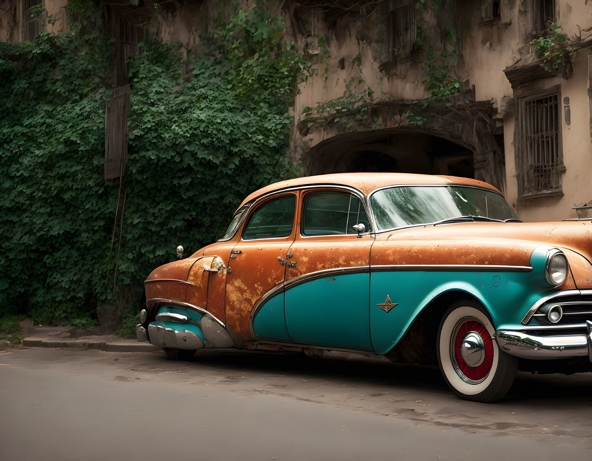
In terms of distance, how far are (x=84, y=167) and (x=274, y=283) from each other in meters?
7.41

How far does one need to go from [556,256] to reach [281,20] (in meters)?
9.38

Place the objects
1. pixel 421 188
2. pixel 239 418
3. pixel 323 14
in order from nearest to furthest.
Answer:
pixel 239 418 < pixel 421 188 < pixel 323 14

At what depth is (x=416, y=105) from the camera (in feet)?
38.8

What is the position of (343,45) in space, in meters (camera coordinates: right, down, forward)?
(0.85, -3.27, 12.77)

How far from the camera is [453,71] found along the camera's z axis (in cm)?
1161

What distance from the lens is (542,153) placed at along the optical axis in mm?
10555

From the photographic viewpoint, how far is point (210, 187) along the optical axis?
1241 centimetres

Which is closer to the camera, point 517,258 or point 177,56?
point 517,258

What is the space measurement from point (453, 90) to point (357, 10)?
2.42 meters

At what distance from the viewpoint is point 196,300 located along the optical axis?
25.0 ft

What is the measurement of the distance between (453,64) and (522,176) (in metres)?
2.22

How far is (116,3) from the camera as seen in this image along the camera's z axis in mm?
14344

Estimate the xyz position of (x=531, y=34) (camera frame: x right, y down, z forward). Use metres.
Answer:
(3.49, -2.91, 10.70)

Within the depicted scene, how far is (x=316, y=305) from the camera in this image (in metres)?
6.31

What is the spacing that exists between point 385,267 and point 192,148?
22.8ft

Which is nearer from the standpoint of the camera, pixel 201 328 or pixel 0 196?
pixel 201 328

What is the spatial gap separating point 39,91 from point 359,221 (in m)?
10.4

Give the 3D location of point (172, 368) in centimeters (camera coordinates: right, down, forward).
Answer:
(-133, 147, 773)

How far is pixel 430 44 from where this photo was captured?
1175 centimetres

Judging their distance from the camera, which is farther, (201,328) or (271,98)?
(271,98)

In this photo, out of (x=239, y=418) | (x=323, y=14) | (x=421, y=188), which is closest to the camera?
(x=239, y=418)

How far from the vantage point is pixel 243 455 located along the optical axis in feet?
12.3
